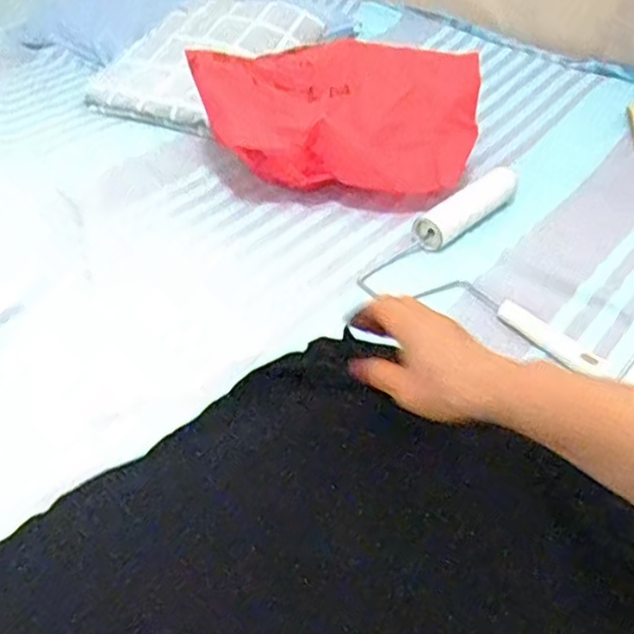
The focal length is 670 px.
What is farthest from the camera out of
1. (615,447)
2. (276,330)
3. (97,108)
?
(97,108)

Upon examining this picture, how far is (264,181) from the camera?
88.3cm

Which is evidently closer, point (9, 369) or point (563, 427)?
point (563, 427)

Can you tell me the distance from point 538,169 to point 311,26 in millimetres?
599

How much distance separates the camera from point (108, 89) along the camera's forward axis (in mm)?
1050

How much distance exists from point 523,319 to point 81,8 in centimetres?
112.5

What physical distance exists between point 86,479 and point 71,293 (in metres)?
0.24

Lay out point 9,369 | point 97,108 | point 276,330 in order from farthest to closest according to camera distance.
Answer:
point 97,108 → point 276,330 → point 9,369

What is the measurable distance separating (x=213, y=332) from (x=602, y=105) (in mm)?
879

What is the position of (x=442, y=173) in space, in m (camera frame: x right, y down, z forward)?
(0.156, -0.179, 0.839)

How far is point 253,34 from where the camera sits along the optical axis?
1.08 meters

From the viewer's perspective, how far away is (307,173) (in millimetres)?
812

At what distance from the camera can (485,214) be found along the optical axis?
2.673 feet

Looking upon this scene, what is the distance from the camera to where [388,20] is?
1355 mm

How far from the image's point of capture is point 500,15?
147.5cm

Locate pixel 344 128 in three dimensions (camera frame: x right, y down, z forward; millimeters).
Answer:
(33, -223, 799)

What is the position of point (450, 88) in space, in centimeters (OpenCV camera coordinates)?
(16.6, -28.3, 83.4)

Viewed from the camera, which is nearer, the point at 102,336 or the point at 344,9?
the point at 102,336

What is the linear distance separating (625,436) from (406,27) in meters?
1.16

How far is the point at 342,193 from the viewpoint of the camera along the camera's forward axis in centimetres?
82.9

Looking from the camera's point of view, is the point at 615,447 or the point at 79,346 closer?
the point at 615,447

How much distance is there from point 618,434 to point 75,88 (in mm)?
993

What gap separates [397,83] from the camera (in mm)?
809
